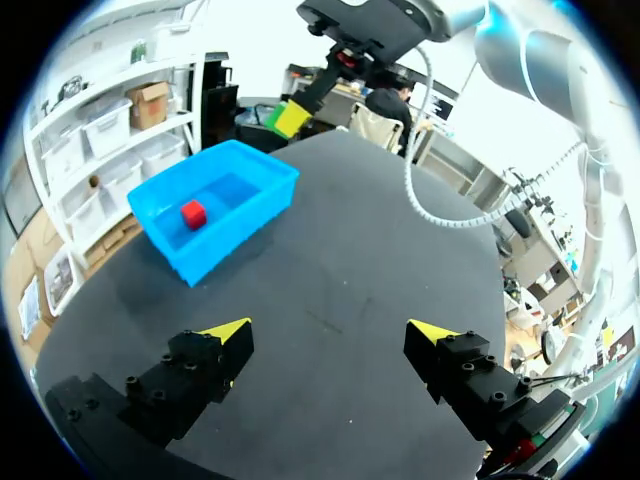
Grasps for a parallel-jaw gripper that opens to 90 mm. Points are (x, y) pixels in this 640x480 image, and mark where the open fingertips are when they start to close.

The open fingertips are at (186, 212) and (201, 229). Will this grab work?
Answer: Yes

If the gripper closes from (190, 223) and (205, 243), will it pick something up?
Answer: No

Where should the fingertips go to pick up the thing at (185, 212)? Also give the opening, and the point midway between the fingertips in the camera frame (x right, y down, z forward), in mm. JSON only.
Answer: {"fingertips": [[172, 220], [218, 214]], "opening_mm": 78, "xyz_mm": [-207, -42, 278]}

